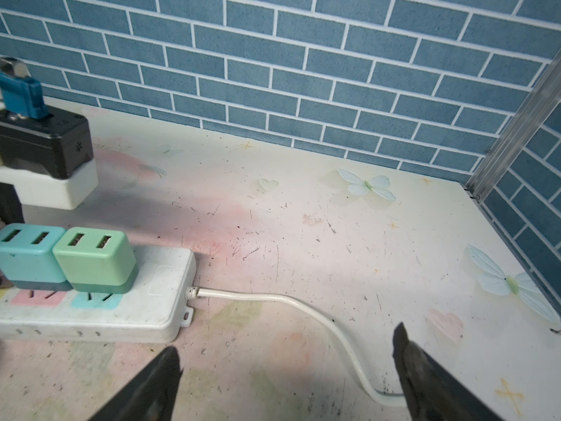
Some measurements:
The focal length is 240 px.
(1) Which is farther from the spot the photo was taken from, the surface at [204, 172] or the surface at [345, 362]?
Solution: surface at [204, 172]
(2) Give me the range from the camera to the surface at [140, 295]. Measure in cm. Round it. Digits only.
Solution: 20
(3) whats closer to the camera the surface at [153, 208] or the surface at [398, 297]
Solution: surface at [398, 297]
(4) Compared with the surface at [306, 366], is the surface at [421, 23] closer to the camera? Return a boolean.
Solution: False
